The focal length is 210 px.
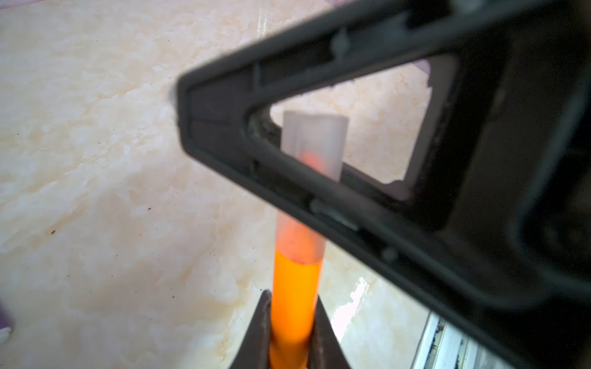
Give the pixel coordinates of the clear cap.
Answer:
(315, 140)

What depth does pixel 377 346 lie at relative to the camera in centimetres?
21.8

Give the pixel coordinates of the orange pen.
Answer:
[295, 278]

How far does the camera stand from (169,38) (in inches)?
13.96

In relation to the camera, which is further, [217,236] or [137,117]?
[137,117]

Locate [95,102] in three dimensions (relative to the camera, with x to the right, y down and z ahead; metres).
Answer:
(-0.254, -0.101, 0.273)

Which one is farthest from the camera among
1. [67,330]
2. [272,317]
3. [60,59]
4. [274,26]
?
[274,26]

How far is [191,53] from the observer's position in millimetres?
350

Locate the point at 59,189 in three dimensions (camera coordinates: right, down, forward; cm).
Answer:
(-24.4, 0.5, 22.1)

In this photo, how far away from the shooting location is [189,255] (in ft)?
0.719

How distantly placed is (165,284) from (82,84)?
28.2 centimetres

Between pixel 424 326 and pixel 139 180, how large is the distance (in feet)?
1.203

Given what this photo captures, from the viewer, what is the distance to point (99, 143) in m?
0.251

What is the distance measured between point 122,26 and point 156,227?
34.2 centimetres

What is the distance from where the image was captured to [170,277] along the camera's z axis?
0.207 meters

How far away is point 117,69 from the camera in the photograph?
304 mm

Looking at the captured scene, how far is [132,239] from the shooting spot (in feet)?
0.704

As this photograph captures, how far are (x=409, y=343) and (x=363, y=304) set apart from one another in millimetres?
61

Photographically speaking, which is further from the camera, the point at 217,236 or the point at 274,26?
the point at 274,26
